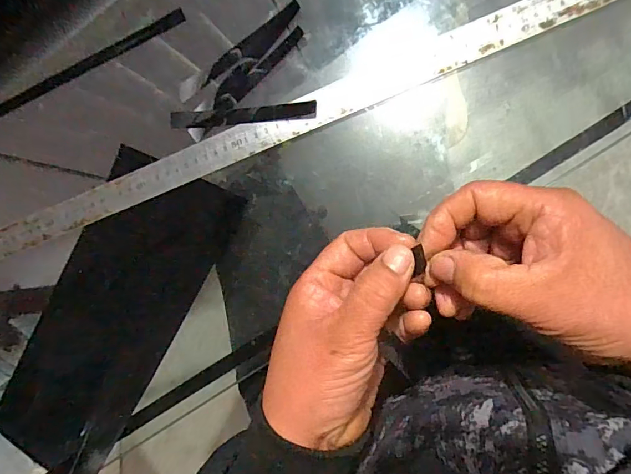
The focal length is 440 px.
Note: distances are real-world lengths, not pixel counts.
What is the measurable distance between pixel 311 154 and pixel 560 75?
0.88 meters

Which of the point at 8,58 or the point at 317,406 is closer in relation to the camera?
the point at 317,406

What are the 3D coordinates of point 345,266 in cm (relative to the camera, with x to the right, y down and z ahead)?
(1.8, 1.8, 27.1)

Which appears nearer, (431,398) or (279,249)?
(431,398)

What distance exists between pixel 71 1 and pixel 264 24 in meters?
0.18

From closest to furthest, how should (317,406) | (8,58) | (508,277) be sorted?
(508,277), (317,406), (8,58)

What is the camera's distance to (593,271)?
20.4cm

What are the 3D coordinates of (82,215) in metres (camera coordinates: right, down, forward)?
(-0.215, -0.020, 0.402)

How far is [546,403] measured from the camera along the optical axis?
27.8 cm

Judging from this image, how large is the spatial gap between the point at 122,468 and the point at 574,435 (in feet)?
4.31

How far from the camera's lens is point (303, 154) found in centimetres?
37.0

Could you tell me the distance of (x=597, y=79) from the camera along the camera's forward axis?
0.98 m

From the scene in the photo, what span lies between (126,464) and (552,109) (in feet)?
4.74

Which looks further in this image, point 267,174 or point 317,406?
point 267,174

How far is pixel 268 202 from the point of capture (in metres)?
0.38

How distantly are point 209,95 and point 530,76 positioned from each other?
2.846 feet

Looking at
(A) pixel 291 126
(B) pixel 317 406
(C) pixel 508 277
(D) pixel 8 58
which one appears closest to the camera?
(C) pixel 508 277

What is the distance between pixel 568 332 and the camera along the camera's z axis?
0.21 meters

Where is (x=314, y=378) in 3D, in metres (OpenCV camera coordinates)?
(0.000, 0.077, 0.237)

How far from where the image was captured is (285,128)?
0.37 meters

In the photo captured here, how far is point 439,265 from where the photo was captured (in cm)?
24.0

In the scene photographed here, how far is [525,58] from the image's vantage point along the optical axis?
96.6cm

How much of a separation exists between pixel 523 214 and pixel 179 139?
289 millimetres
